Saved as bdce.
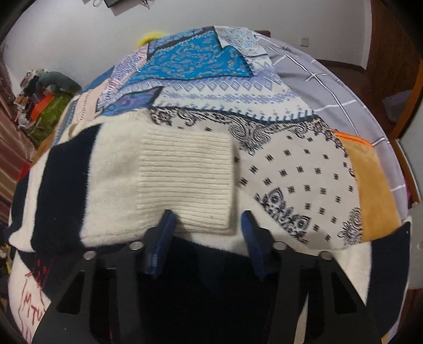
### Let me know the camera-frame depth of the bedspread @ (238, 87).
215 mm

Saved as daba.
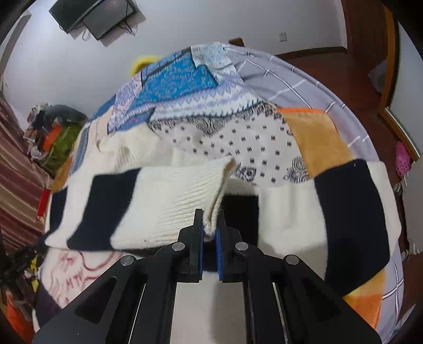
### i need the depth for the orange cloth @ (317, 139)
192 mm

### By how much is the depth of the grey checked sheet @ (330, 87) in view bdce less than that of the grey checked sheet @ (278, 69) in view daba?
101 mm

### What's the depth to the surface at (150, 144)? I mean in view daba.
228 mm

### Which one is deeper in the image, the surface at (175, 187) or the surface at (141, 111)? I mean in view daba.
the surface at (141, 111)

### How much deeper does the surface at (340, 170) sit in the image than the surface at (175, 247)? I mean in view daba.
65 mm

